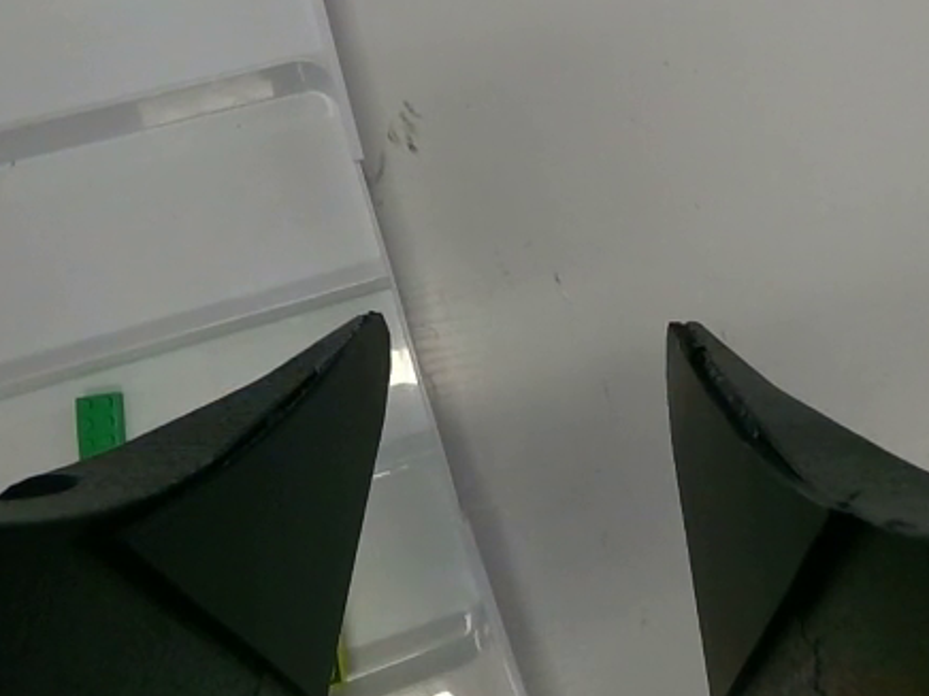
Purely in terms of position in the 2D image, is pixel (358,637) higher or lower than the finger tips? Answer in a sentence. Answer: Pixel (358,637) is lower in the 2D image.
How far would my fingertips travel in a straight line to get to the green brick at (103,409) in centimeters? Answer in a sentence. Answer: From the end effector fingertips to the green brick at (103,409) it is 27.8 cm.
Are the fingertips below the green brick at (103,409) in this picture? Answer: No.
